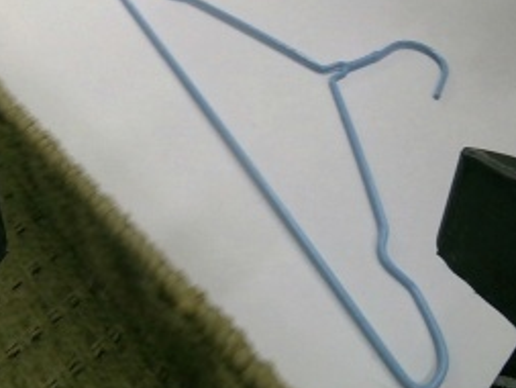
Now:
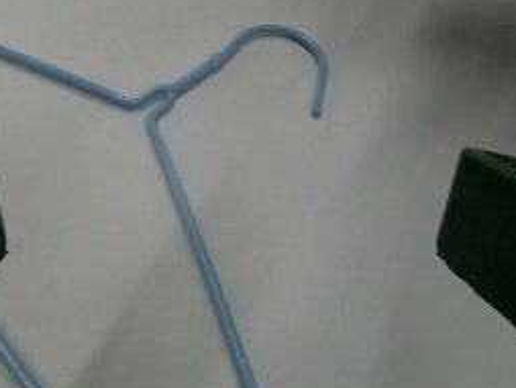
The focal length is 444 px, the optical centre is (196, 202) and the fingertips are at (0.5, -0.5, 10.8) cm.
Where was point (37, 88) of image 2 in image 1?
[265, 52]
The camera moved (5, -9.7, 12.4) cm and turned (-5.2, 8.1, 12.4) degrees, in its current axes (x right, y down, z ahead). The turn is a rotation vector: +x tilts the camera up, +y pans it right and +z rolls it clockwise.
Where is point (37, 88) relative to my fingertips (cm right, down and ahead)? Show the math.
In image 1: (265, 52)
Lens distortion: small
Corrected for the turn = (265, 52) rotated by (5.2, -8.1, -12.4) degrees = (164, 2)
Parallax in x = 164 - 37 = 127 px
Pixels from centre = 164 - 196 = -32 px
Depth = (focal length * move right - pixels from centre * move ahead) / parallax = (444 * 5 - (-32) * 12.4) / 127 = (2220 - (-396.8)) / 127 = 2616.8 / 127 = 20.6 cm
Right of the camera = (x - centre x) * depth / focal length = (37 - 196) * 20.6 / 444 = -7.4 cm
Down from the camera = (y - centre y) * depth / focal length = (88 - 202) * 20.6 / 444 = -5.3 cm
Offset = (right, down, depth) - fingertips = (-7.4, -5.3, 20.6) - (0.5, -0.5, 10.8) = (-7.9, -4.8, 9.8) cm
Between the fingers? no
